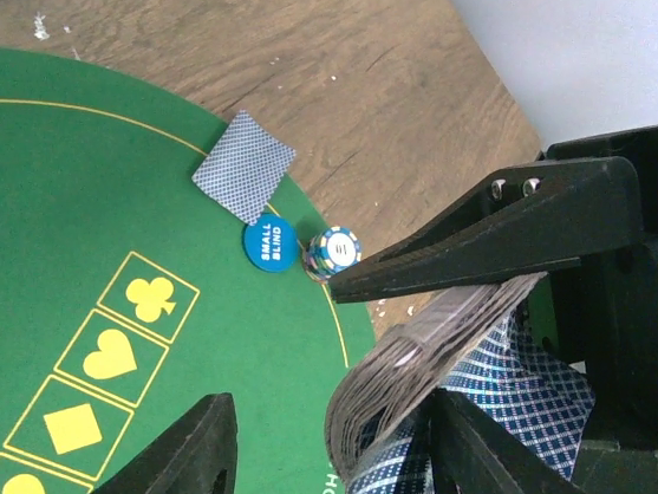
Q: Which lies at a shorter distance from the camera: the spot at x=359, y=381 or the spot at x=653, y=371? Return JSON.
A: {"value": "spot at x=359, y=381"}
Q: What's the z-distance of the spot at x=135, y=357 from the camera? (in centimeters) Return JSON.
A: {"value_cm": 30.3}
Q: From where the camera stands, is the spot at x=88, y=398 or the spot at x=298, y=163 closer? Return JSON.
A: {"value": "spot at x=88, y=398"}
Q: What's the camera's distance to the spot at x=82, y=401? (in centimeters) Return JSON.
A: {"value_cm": 28.0}
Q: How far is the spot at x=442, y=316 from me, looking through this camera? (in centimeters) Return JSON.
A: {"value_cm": 10.2}
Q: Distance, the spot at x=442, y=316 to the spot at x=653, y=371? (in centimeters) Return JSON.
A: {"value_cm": 6.2}
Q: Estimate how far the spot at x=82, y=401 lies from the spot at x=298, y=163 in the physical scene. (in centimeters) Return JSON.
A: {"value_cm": 25.3}
